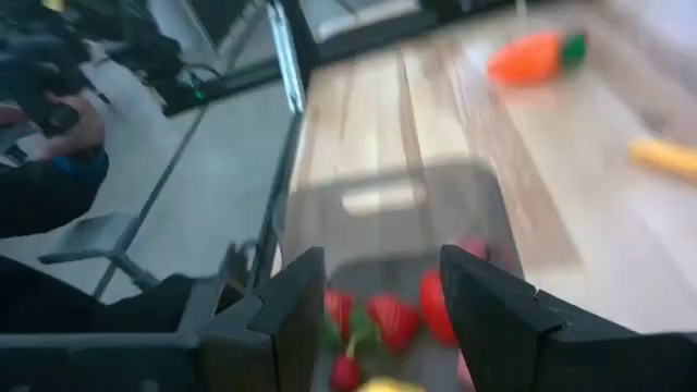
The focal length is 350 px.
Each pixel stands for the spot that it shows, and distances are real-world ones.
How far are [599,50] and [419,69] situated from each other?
193mm

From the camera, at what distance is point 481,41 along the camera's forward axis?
1.483ft

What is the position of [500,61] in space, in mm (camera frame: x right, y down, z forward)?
(156, -142, 364)

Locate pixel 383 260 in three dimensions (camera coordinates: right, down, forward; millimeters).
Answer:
(26, 47, 270)

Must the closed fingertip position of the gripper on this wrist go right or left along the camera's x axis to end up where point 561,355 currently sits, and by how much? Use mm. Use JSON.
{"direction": "right", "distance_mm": 22}

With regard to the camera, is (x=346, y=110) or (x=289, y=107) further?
(x=289, y=107)

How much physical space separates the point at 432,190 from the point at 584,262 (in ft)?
0.355

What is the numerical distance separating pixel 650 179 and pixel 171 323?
659 mm

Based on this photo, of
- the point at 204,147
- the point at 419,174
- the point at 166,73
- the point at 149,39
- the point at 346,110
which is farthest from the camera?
the point at 204,147

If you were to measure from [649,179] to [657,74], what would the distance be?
133 millimetres

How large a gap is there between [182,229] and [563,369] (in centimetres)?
196.6

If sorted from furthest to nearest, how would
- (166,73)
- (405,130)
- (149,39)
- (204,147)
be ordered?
(204,147)
(166,73)
(149,39)
(405,130)

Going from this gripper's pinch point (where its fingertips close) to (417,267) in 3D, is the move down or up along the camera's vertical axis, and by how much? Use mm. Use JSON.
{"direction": "down", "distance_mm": 32}

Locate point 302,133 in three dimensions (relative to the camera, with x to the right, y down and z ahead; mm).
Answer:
(-59, -82, 445)

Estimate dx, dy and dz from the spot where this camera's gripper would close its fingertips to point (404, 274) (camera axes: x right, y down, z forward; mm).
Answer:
(30, 37, 149)

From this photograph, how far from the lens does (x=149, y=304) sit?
25.29 inches

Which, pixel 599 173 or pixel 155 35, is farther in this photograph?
pixel 155 35

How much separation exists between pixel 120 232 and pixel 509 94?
664mm

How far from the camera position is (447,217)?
23.4cm

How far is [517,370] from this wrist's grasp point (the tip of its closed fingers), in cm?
5.0

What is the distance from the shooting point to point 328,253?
268mm

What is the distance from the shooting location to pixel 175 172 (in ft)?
7.335

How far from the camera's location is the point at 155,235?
1.847 meters

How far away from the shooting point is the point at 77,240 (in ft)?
2.190

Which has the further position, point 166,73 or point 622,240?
point 166,73

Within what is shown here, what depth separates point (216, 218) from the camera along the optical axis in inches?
69.73

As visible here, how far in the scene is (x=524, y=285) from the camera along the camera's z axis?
0.076 metres
